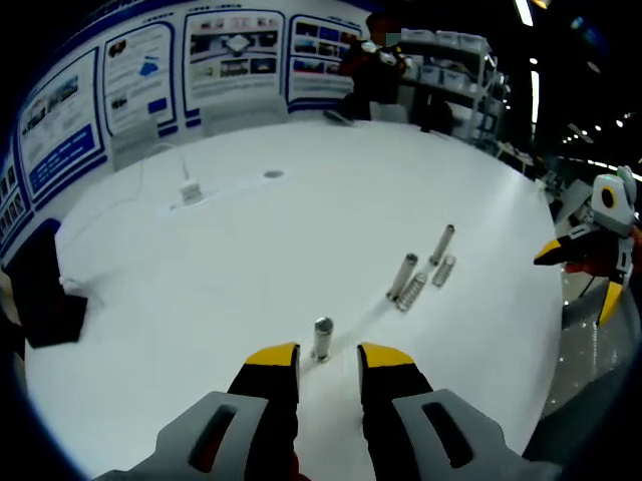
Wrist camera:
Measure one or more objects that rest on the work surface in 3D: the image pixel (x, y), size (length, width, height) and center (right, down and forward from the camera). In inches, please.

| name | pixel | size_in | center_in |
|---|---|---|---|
| silver metal cylinder | [324, 327] | [0.5, 0.4, 2.2] | [0.0, 2.9, 5.4] |
| silver metal cylinder | [410, 261] | [0.5, 0.4, 2.2] | [2.9, 1.5, 7.3] |

